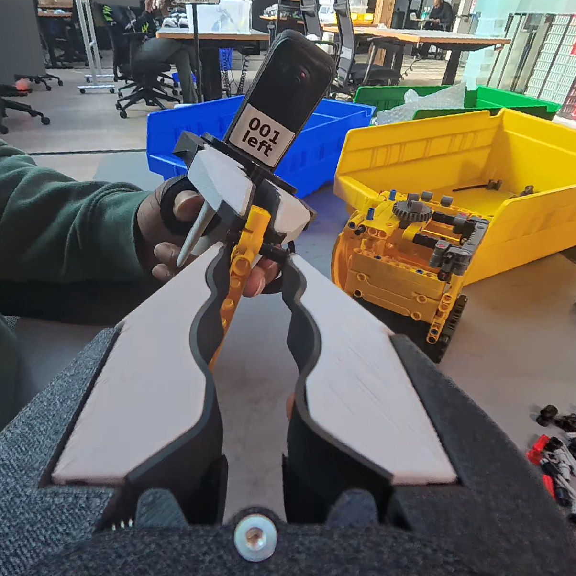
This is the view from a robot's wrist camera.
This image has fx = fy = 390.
The distance from the camera to the surface at (428, 135) is 0.53 m.
Along the camera's viewing axis, the surface at (457, 46) is 3.01 m out.
Seen from the camera, the surface at (381, 48) lies at a depth of 3.44 m.
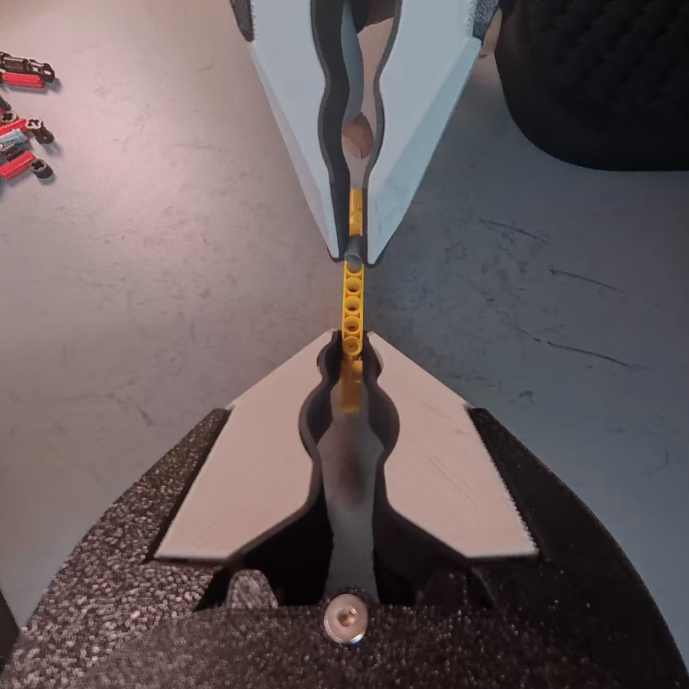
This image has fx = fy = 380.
The distance from the camera to the surface at (551, 326) is 0.17 m.
Along the camera's viewing axis, the surface at (352, 418) is 0.15 m out.
Seen from the camera, the surface at (297, 104) lies at a depth of 0.12 m.
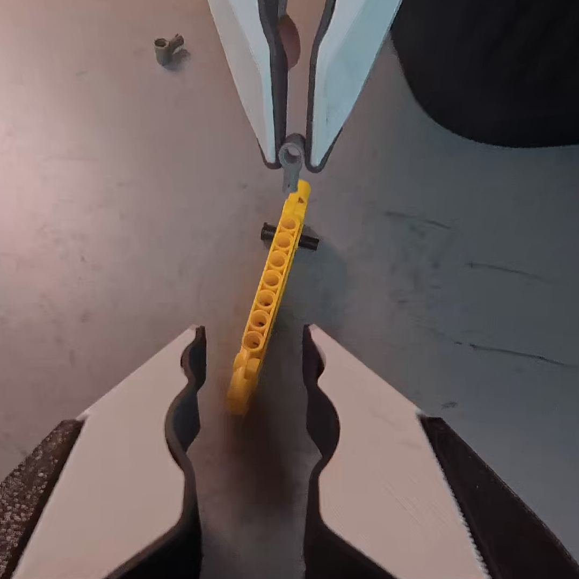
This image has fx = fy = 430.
The distance from the camera to the surface at (308, 236) is 0.19 m.
Along the camera's viewing axis, the surface at (255, 34) is 0.13 m out.
Seen from the camera, the surface at (217, 395) lies at a depth of 0.15 m.
